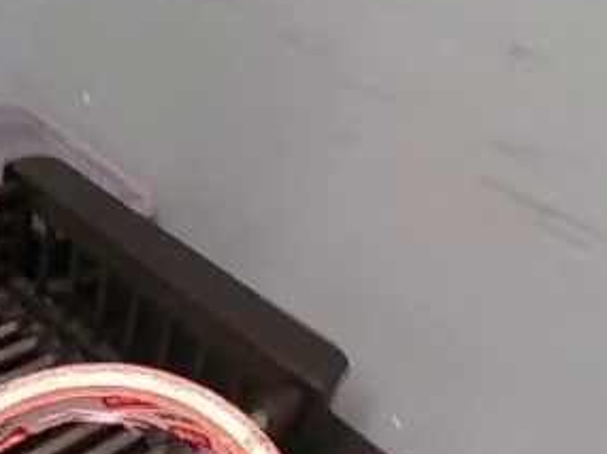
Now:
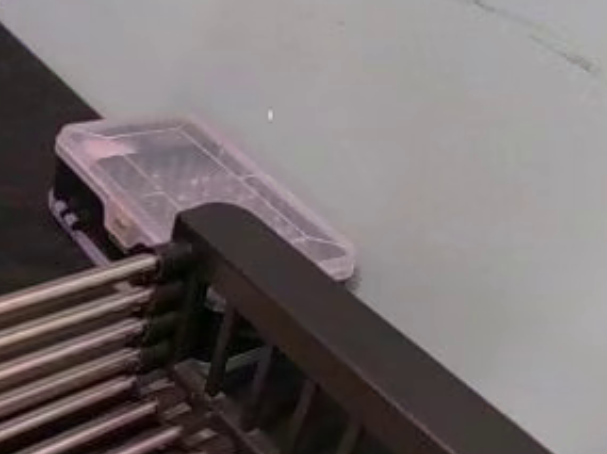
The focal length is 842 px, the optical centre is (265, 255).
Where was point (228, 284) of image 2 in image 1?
[46, 210]
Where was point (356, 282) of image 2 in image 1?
[154, 218]
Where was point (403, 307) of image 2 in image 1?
[192, 237]
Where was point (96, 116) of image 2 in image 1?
out of view
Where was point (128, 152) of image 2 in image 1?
out of view
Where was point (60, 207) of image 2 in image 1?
out of view
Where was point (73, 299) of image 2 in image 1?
out of view
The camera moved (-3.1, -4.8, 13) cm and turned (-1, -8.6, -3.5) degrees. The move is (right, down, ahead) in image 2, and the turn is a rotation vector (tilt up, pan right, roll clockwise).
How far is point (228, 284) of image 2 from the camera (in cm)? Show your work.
In image 1: (46, 210)
Lens distortion: small
Without the rotation = (46, 210) rotated by (1, 8.6, 3.5) degrees = (180, 187)
Disparity in y = 187 - 284 = -97 px
Pixels from centre = 187 - 255 = -68 px
Depth = (focal length × move down - pixels from centre × move ahead) / disparity = (842 × (-4.8) - (-68) × 13) / (-97) = (-4041.6 - (-884)) / (-97) = -3157.6 / (-97) = 32.6 cm
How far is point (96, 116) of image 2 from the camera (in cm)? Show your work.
In image 1: out of view, so can't triangulate
Estimated depth ≈ 59.0 cm
